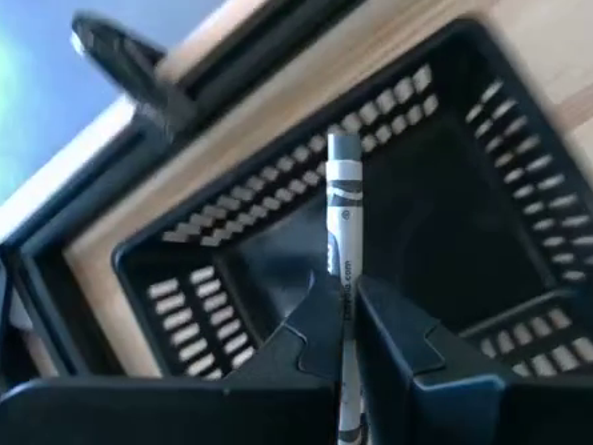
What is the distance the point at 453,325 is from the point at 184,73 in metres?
0.158

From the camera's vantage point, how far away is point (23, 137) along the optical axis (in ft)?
0.843

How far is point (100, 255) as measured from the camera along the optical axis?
0.767 feet

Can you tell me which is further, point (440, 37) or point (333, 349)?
point (440, 37)

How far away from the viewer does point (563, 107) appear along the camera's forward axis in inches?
6.36

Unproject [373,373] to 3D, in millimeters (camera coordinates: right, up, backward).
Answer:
(14, -28, -78)

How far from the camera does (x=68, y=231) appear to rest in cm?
22.9

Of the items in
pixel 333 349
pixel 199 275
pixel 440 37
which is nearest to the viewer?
pixel 333 349

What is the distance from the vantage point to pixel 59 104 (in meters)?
0.247

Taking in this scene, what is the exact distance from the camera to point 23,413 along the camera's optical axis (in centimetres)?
3.4

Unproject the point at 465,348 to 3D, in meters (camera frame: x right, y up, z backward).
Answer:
(0.027, -0.020, -0.067)

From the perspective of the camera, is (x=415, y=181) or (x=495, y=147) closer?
(x=495, y=147)

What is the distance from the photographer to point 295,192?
0.179 meters

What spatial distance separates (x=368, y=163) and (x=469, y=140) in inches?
1.62

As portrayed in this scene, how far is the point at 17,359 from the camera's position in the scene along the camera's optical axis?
0.236 metres

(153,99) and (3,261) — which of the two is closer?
(153,99)

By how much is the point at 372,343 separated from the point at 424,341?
13 millimetres

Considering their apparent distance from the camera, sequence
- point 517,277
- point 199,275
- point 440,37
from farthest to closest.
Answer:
point 199,275 → point 517,277 → point 440,37

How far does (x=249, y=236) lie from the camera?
0.202 metres

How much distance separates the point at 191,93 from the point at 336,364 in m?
0.161

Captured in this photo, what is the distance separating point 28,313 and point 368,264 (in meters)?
0.176

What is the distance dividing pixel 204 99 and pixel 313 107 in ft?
0.158

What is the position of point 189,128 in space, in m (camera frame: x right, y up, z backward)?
(-0.048, 0.042, -0.194)
